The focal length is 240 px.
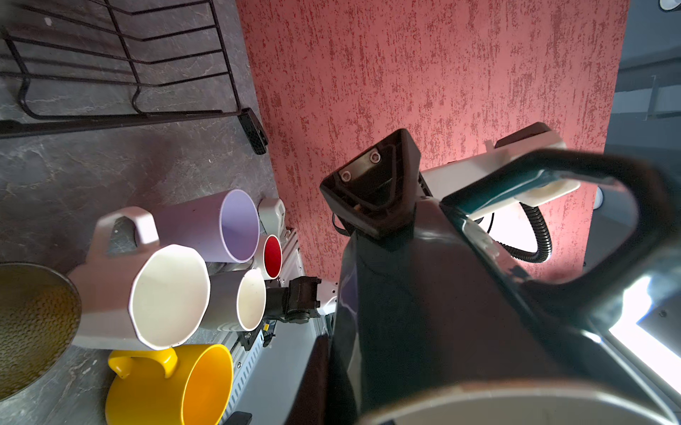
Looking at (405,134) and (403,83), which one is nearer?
(405,134)

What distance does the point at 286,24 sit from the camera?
65.4 centimetres

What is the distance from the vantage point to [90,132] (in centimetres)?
26.0

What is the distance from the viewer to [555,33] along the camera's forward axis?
598mm

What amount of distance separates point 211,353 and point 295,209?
569mm

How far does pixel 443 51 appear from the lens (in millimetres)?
636

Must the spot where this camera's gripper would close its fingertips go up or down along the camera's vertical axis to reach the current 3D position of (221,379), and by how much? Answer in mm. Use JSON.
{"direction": "down", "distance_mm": 144}

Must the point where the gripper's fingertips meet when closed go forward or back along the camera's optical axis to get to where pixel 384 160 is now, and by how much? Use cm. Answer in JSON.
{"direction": "forward", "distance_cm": 5.7}

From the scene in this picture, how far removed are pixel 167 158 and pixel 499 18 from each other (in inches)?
31.53

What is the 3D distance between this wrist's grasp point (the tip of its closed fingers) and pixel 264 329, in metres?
0.546

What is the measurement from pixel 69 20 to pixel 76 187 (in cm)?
15.8

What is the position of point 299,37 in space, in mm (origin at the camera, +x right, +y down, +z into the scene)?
(-106, -451, 661)

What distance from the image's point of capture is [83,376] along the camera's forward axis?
233mm

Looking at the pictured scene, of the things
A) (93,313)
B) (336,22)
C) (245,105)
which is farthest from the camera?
(336,22)

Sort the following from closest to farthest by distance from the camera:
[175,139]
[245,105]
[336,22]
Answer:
[175,139] < [245,105] < [336,22]

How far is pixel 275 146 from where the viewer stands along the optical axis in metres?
0.765

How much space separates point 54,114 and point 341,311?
33.7cm

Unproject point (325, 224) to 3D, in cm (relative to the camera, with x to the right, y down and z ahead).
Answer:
(-4.2, 4.3, 83.7)

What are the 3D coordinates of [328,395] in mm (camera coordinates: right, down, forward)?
(-2, 47, 65)

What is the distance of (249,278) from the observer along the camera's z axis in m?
0.363

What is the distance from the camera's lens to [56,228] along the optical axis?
224 mm

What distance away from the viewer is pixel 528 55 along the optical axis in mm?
618

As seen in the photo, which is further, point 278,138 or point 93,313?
point 278,138

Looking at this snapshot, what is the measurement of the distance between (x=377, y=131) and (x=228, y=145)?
420mm

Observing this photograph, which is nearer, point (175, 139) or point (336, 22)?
point (175, 139)

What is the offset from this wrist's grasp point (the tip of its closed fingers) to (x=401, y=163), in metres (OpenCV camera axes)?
(0.036, -0.076, 0.040)

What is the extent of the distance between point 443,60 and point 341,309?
0.753m
